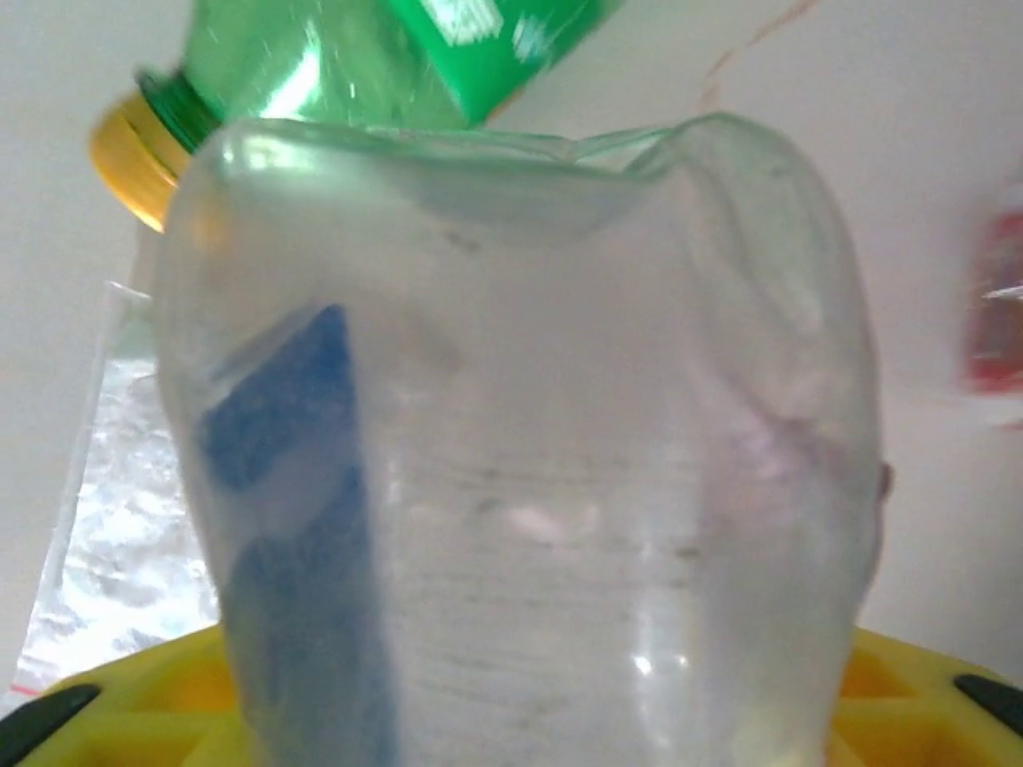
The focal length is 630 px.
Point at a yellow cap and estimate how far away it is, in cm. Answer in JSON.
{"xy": [139, 160], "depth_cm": 11.5}
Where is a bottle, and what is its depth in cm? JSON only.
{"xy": [354, 63], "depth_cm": 10.8}
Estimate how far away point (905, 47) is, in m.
0.145
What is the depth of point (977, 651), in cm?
17.2
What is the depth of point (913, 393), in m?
0.160
